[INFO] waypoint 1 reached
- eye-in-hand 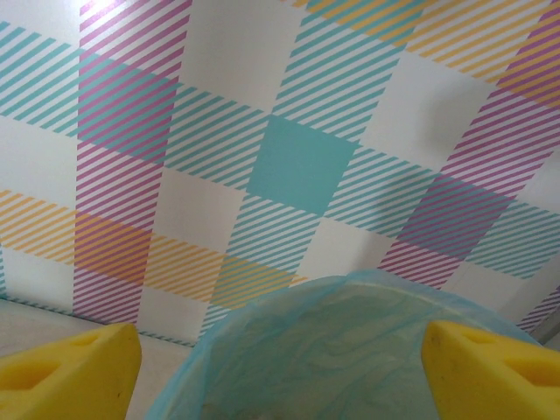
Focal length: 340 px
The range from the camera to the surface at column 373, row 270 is 40.9 centimetres.
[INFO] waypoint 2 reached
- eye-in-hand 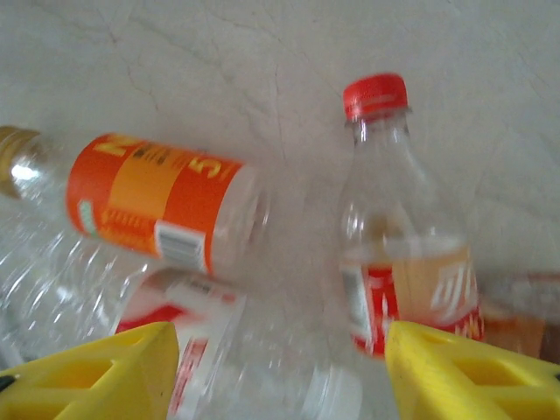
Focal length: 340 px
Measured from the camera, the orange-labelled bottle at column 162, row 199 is 14.9 centimetres away.
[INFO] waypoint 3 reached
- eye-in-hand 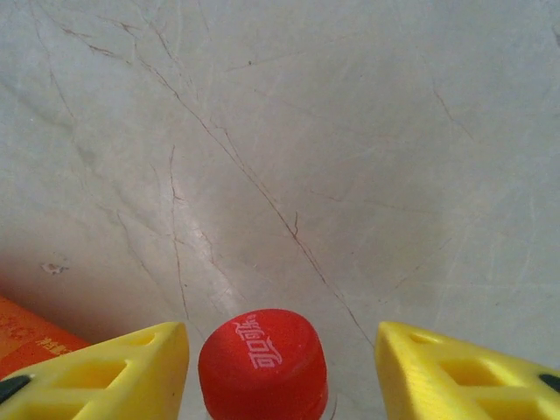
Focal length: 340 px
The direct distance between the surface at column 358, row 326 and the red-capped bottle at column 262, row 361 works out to 4.1 centimetres.
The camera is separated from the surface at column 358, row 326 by 11.0 centimetres.
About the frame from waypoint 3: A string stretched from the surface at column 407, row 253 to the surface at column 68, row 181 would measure 11.0 centimetres.
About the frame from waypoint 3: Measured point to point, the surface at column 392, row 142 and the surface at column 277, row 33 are 4.1 centimetres apart.
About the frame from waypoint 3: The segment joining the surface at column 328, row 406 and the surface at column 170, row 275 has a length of 7.3 centimetres.
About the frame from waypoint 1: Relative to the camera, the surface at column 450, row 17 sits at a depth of 26.9 centimetres.
